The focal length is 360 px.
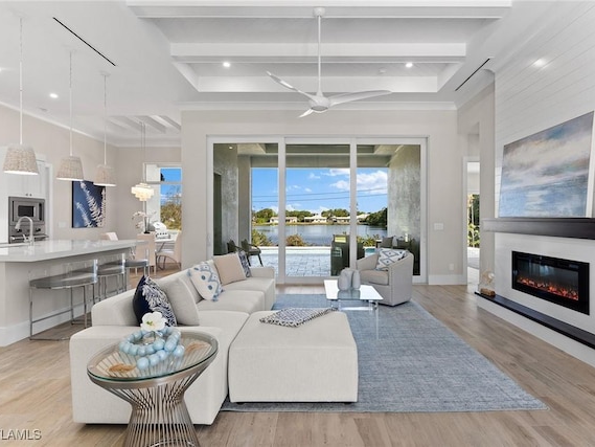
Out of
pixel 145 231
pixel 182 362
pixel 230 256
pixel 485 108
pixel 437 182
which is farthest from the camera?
pixel 145 231

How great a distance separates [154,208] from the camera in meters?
9.59

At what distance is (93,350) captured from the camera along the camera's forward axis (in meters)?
2.10

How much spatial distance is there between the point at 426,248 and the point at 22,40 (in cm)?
632

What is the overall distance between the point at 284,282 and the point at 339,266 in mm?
1038

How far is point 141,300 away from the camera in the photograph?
7.53 feet

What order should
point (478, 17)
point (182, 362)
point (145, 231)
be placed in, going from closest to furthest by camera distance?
1. point (182, 362)
2. point (478, 17)
3. point (145, 231)

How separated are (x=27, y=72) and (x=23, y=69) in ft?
0.43

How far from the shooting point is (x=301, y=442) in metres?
1.95

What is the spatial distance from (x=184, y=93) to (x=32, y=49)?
2.02 m

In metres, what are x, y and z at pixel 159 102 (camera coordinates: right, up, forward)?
(-2.32, 2.04, 6.09)

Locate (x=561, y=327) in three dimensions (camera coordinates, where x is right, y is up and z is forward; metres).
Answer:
(2.42, -0.95, 3.27)

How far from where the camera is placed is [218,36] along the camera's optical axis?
4.39 m

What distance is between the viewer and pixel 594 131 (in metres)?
3.03

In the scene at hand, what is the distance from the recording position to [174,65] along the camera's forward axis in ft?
15.7

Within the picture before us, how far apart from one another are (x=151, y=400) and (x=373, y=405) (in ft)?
4.45

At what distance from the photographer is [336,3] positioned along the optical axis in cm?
340

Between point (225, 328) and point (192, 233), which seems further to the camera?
point (192, 233)

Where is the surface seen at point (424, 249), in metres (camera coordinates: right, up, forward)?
(2.29, -0.47, 6.47)

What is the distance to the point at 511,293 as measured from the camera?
4.36 m

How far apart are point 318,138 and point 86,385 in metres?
5.28

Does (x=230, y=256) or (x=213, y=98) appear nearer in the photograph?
(x=230, y=256)

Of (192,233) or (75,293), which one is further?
(192,233)
